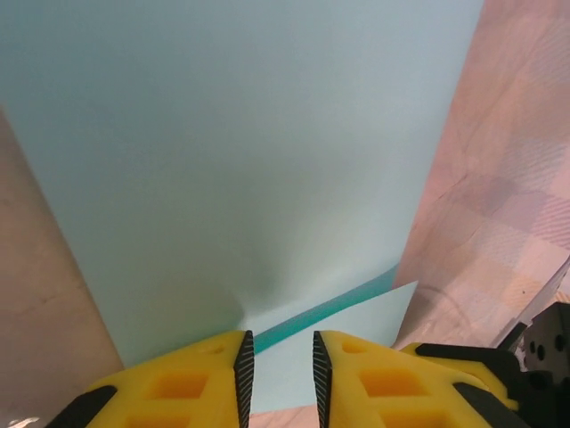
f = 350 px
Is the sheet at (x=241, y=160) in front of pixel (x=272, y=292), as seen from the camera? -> Yes.
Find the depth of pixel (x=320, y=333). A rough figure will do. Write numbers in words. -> Nine centimetres.
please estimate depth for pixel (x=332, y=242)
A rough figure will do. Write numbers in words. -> Eleven centimetres.
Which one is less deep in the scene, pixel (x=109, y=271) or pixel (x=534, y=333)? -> Pixel (x=109, y=271).
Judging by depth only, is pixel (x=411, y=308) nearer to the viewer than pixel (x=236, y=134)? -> No.
